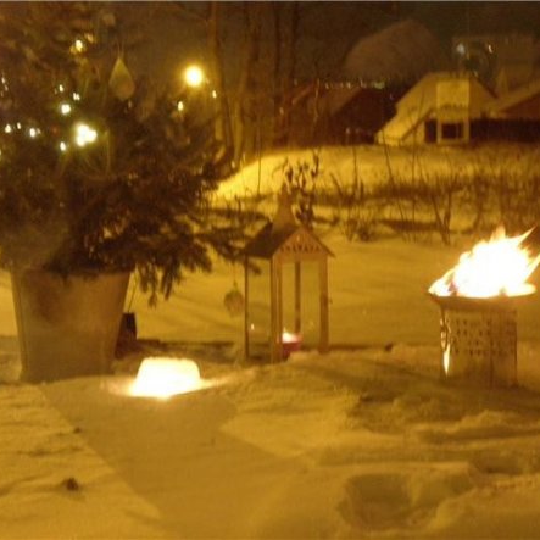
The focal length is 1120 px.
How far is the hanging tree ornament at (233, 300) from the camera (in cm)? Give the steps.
Opposite edges: (235, 280), (235, 315)
Actual size ≈ 24.1 cm
Size in pixels = 315 - 280 = 35 px
Distance = focal length × actual size / size in pixels = 1120 × 24.1 / 35 = 771.2 cm
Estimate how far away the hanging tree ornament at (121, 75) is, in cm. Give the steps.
Opposite edges: (114, 63), (131, 97)
Actual size ≈ 24.0 cm
Size in pixels = √((131 - 114)² + (97 - 63)²) = 38 px
Distance = focal length × actual size / size in pixels = 1120 × 24.0 / 38 = 707.4 cm
